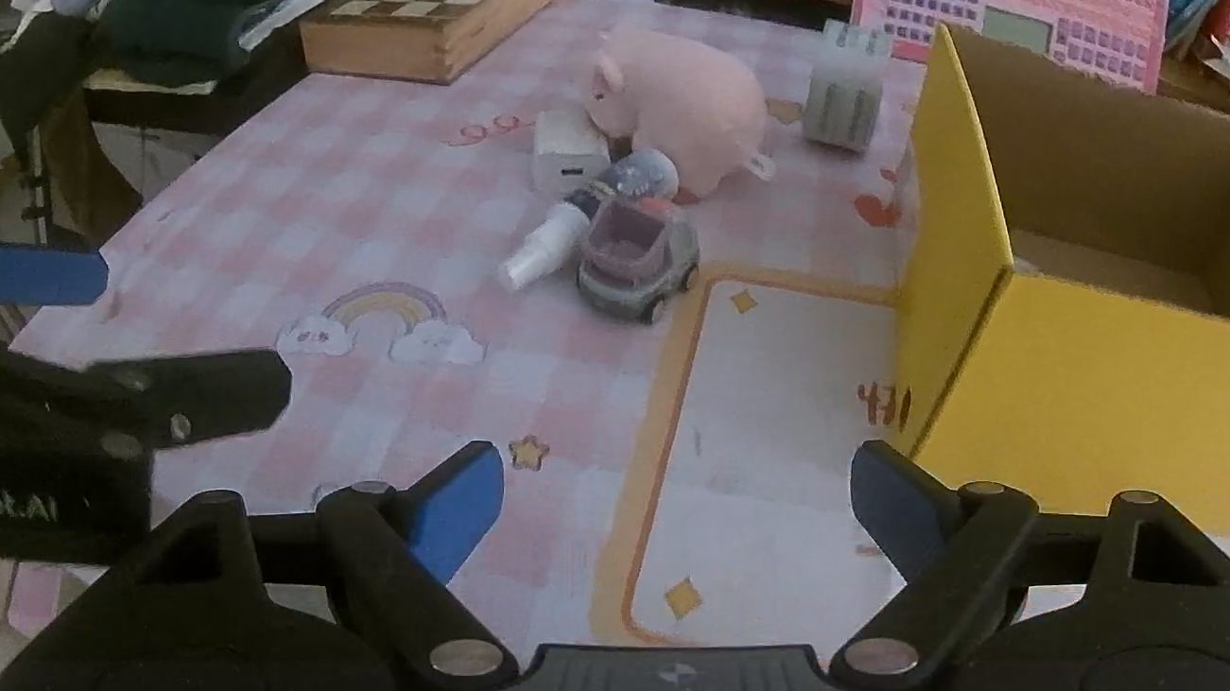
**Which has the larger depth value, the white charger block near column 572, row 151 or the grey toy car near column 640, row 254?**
white charger block

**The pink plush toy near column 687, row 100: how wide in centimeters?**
6.6

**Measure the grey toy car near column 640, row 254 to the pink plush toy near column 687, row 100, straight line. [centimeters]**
10.3

